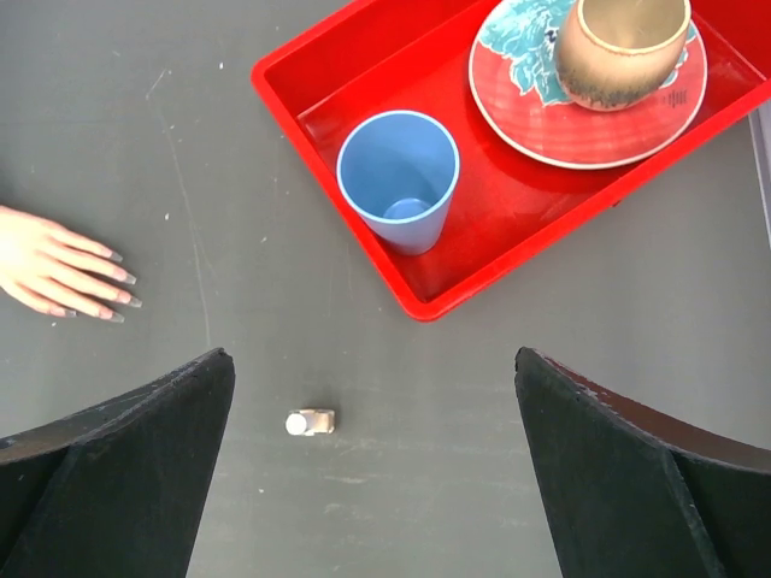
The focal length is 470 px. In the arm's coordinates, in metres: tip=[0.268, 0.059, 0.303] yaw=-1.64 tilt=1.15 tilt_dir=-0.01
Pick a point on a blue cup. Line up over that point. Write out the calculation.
Blue cup: pixel (398, 181)
Spot straight below the gripper: (416, 402)
Gap right in the image ~ -0.011 m
Gap up in the image ~ 0.189 m
Image right, in the arm's axes = (cos(yaw), sin(yaw)) = (cos(-1.64), sin(-1.64)) = (-0.069, -0.998)
Image up, in the arm's axes = (-sin(yaw), cos(yaw)) = (0.998, -0.069)
Move = gap right * image right + gap up * image up = -0.011 * (-0.069, -0.998) + 0.189 * (0.998, -0.069) = (0.189, -0.002) m
New position = tip + move = (0.268, 0.059) + (0.189, -0.002) = (0.457, 0.057) m
Distance to move = sqrt(0.189**2 + (-0.002)**2) = 0.189 m
Lined up to begin with (within 0.02 m)? 0.189 >= 0.02, so no
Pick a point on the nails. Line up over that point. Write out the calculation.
Nails: pixel (121, 295)
Spot straight below the gripper: (416, 402)
Gap right in the image ~ -0.295 m
Gap up in the image ~ 0.104 m
Image right, in the arm's axes = (cos(yaw), sin(yaw)) = (cos(-1.64), sin(-1.64)) = (-0.069, -0.998)
Image up, in the arm's axes = (-sin(yaw), cos(yaw)) = (0.998, -0.069)
Move = gap right * image right + gap up * image up = -0.295 * (-0.069, -0.998) + 0.104 * (0.998, -0.069) = (0.124, 0.287) m
New position = tip + move = (0.268, 0.059) + (0.124, 0.287) = (0.392, 0.346) m
Distance to move = sqrt(0.124**2 + 0.287**2) = 0.313 m
Lined up to begin with (within 0.02 m)? 0.313 >= 0.02, so no
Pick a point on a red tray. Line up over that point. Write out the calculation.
Red tray: pixel (530, 205)
Spot straight below the gripper: (416, 402)
Gap right in the image ~ 0.113 m
Gap up in the image ~ 0.184 m
Image right, in the arm's axes = (cos(yaw), sin(yaw)) = (cos(-1.64), sin(-1.64)) = (-0.069, -0.998)
Image up, in the arm's axes = (-sin(yaw), cos(yaw)) = (0.998, -0.069)
Move = gap right * image right + gap up * image up = 0.113 * (-0.069, -0.998) + 0.184 * (0.998, -0.069) = (0.176, -0.125) m
New position = tip + move = (0.268, 0.059) + (0.176, -0.125) = (0.444, -0.066) m
Distance to move = sqrt(0.176**2 + (-0.125)**2) = 0.216 m
Lined up to begin with (within 0.02 m)? 0.216 >= 0.02, so no
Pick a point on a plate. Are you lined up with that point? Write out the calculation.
Plate: pixel (627, 151)
Spot straight below the gripper: (416, 402)
Gap right in the image ~ 0.198 m
Gap up in the image ~ 0.224 m
Image right, in the arm's axes = (cos(yaw), sin(yaw)) = (cos(-1.64), sin(-1.64)) = (-0.069, -0.998)
Image up, in the arm's axes = (-sin(yaw), cos(yaw)) = (0.998, -0.069)
Move = gap right * image right + gap up * image up = 0.198 * (-0.069, -0.998) + 0.224 * (0.998, -0.069) = (0.210, -0.213) m
New position = tip + move = (0.268, 0.059) + (0.210, -0.213) = (0.478, -0.154) m
Distance to move = sqrt(0.210**2 + (-0.213)**2) = 0.299 m
Lined up (within 0.02 m)? 0.299 >= 0.02, so no
